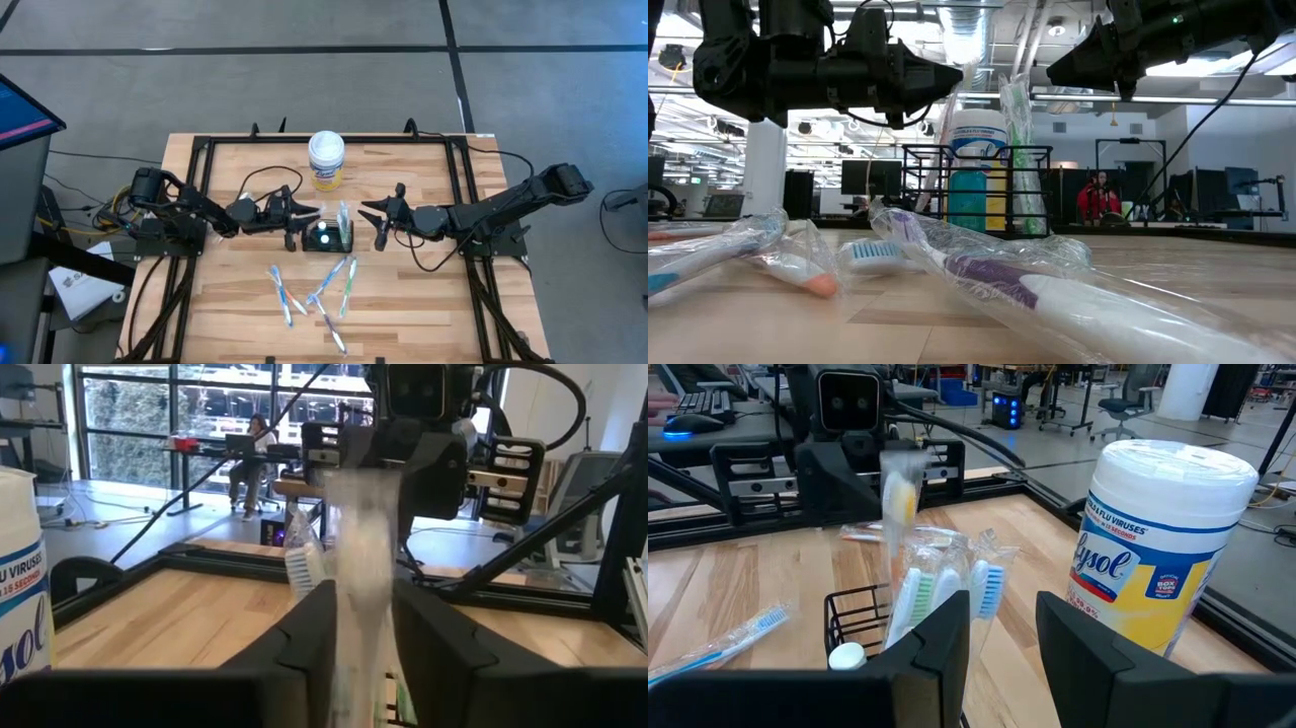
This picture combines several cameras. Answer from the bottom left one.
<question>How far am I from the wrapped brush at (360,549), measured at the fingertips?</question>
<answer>1.3 centimetres</answer>
